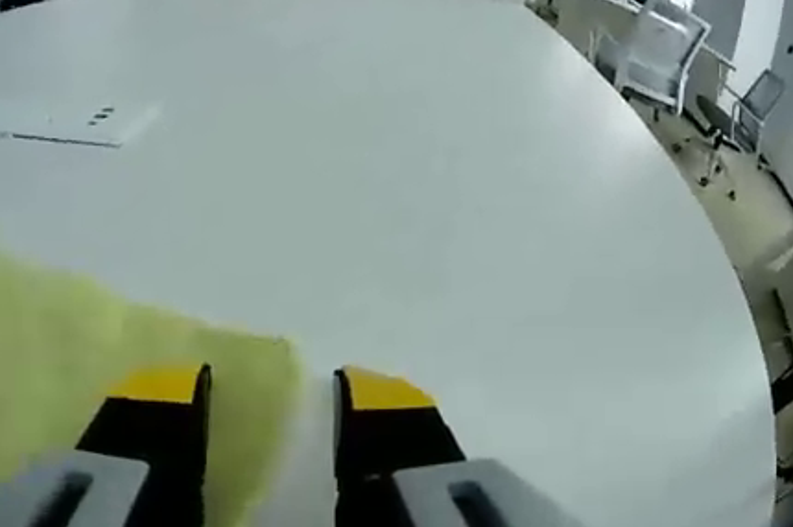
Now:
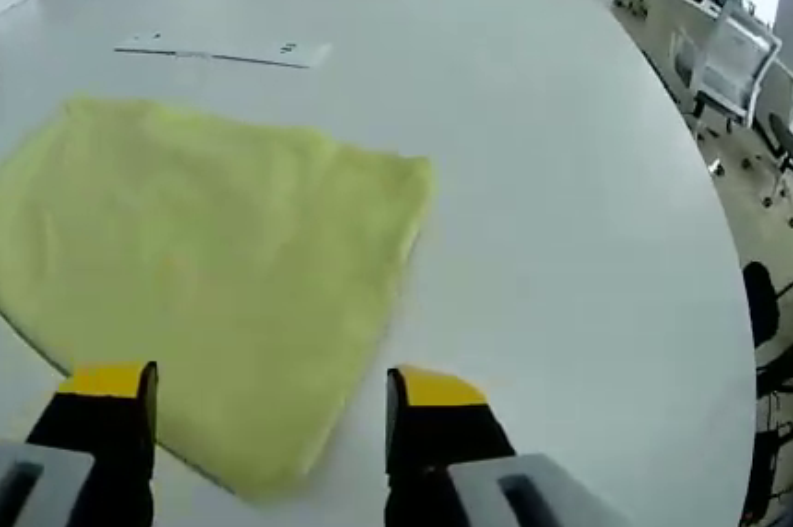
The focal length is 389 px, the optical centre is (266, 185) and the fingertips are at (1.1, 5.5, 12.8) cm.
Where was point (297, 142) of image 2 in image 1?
[67, 301]
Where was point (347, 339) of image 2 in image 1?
out of view
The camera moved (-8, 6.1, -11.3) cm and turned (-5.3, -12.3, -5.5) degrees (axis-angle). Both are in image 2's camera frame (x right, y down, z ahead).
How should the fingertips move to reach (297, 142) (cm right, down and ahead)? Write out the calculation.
In image 1: (67, 301)
Lens distortion: too large to triangulate
Depth ≈ 28.3 cm
Right of the camera = (x - centre x) * depth / focal length = (297 - 266) * 28.3 / 389 = 2.3 cm
Down from the camera = (y - centre y) * depth / focal length = (142 - 185) * 28.3 / 389 = -3.1 cm
Offset = (right, down, depth) - fingertips = (2.3, -3.1, 28.3) - (1.1, 5.5, 12.8) = (1.2, -8.6, 15.5) cm
Between the fingers? no
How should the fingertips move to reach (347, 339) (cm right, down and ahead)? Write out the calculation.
In image 1: out of view, so can't triangulate
Depth ≈ 17.0 cm
Right of the camera ≈ 3.8 cm
Down from the camera ≈ 7.3 cm
Offset = (right, down, depth) - fingertips = (3.8, 7.3, 17.0) - (1.1, 5.5, 12.8) = (2.7, 1.8, 4.2) cm
Between the fingers? no
